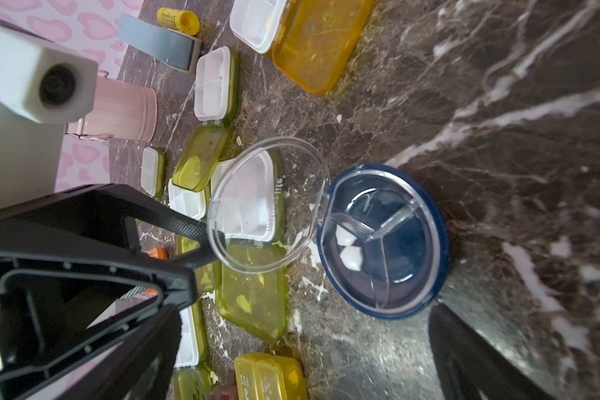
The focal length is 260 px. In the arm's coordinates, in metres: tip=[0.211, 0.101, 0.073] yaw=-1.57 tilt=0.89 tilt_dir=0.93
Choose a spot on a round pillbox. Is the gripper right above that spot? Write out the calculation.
Round pillbox: at (382, 243)
Spot straight below the gripper: (379, 276)
Error right in the image ≈ -0.001 m
Error up in the image ≈ 0.016 m
Image right, in the arm's axes = (cos(yaw), sin(yaw)) = (cos(-1.57), sin(-1.57)) = (0.001, -1.000)
Image up, in the arm's axes = (-sin(yaw), cos(yaw)) = (1.000, 0.001)
Move = error right × image right + error up × image up = -0.001 × (0.001, -1.000) + 0.016 × (1.000, 0.001) = (0.016, 0.001) m
Target = tip + move = (0.211, 0.101) + (0.016, 0.001) = (0.227, 0.102) m
Distance to move = √(0.016² + 0.001²) = 0.016 m
Lined up (within 0.02 m)? 0.016 < 0.02, so yes
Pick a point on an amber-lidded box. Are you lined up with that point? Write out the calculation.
Amber-lidded box: at (319, 26)
Spot straight below the gripper: (379, 276)
Error right in the image ≈ -0.052 m
Error up in the image ≈ 0.150 m
Image right, in the arm's axes = (cos(yaw), sin(yaw)) = (cos(-1.57), sin(-1.57)) = (0.001, -1.000)
Image up, in the arm's axes = (-sin(yaw), cos(yaw)) = (1.000, 0.001)
Move = error right × image right + error up × image up = -0.052 × (0.001, -1.000) + 0.150 × (1.000, 0.001) = (0.150, 0.052) m
Target = tip + move = (0.211, 0.101) + (0.150, 0.052) = (0.361, 0.153) m
Distance to move = √(0.150² + 0.052²) = 0.159 m
Lined up (within 0.02 m)? 0.159 ≥ 0.02, so no
